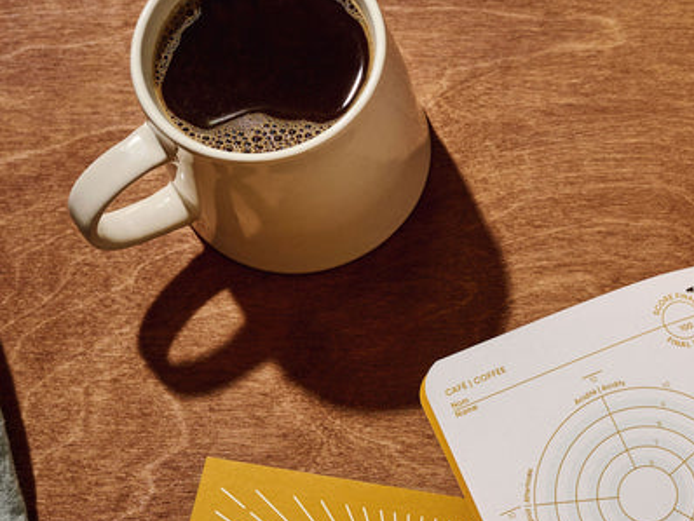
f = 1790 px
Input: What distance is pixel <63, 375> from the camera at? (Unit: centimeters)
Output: ~60.0 centimeters
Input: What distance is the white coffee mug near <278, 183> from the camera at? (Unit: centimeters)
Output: ~54.1 centimeters
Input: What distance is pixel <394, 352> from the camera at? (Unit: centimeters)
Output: ~59.9 centimeters
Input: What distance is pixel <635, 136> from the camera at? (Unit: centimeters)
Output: ~62.6 centimeters
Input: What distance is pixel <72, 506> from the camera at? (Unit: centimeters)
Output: ~58.6 centimeters
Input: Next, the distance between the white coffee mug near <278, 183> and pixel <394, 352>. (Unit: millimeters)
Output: ~83 millimeters
